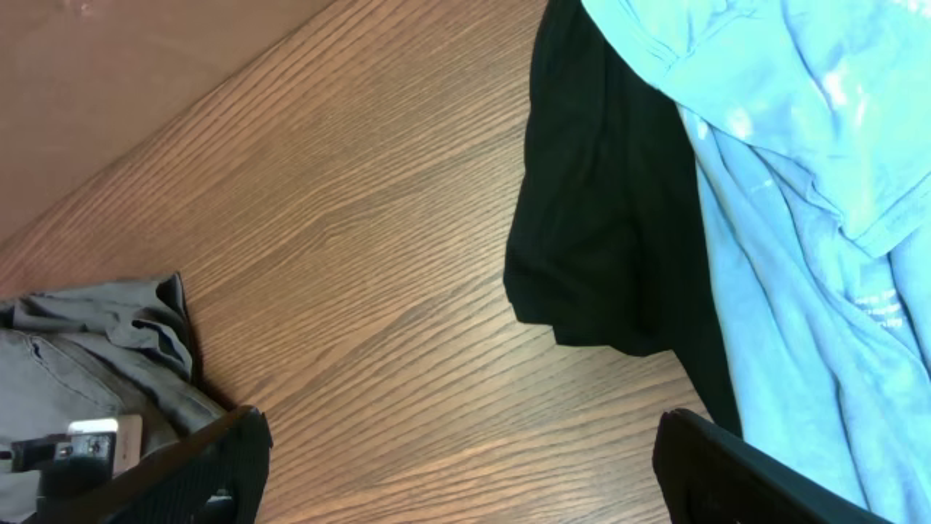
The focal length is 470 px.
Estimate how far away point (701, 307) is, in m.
0.301
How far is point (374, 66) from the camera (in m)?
0.379
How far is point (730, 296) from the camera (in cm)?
29.8
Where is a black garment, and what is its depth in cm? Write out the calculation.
Pixel: (605, 262)
Edges: (508, 240), (699, 208)
Apparent size = sqrt((699 - 508)^2 + (240 - 208)^2) = 194 px
Physical size: about 12.7 cm
Distance from the camera = focal length * physical size / apparent size = 470 * 12.7 / 194 = 30.8 cm
